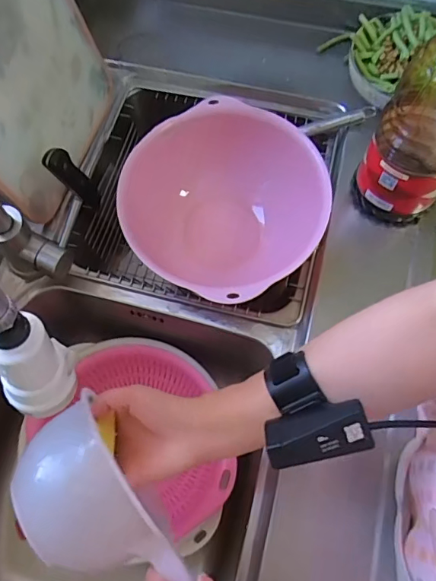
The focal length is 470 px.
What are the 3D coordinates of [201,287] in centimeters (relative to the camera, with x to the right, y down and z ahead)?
(-2.1, -0.6, 52.0)

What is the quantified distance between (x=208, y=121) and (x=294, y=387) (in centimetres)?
37.5

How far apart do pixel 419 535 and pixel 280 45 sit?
67.5 cm

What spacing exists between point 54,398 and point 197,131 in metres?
0.387

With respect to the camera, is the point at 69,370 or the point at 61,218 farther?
the point at 61,218

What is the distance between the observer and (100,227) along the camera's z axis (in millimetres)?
667

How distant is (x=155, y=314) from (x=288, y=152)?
26.1cm

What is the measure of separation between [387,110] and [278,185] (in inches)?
5.76

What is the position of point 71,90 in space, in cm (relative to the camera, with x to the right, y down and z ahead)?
(-18.7, -25.7, 57.9)

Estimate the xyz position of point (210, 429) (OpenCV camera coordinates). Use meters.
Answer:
(-0.008, 0.112, 0.389)

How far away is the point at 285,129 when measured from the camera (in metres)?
0.581

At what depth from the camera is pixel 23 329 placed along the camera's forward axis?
0.969 ft

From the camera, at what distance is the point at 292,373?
36.2 centimetres

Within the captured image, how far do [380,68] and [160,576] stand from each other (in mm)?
634

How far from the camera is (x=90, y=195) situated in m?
0.616

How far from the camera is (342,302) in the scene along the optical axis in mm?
707

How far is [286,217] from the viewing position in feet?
1.958

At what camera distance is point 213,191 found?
2.009 feet

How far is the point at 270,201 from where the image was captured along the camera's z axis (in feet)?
1.964

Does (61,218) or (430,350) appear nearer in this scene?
(430,350)
